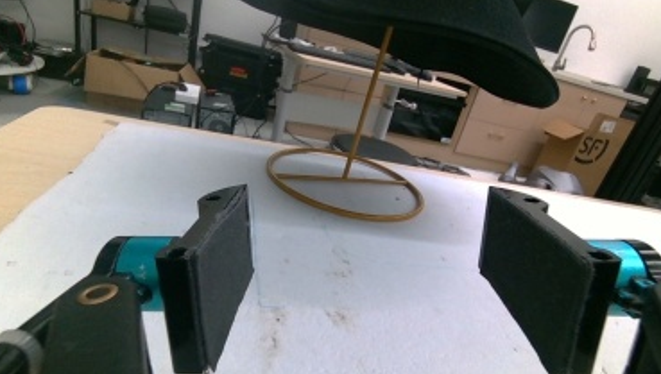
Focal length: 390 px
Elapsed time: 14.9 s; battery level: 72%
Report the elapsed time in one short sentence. The elapsed time is 14.9 s.
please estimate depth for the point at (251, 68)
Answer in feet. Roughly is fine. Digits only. 9
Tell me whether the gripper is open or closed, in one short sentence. The gripper is open.
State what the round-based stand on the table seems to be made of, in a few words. Gold-coloured metal
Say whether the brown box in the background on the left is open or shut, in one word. Open
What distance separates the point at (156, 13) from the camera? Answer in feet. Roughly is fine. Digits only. 9
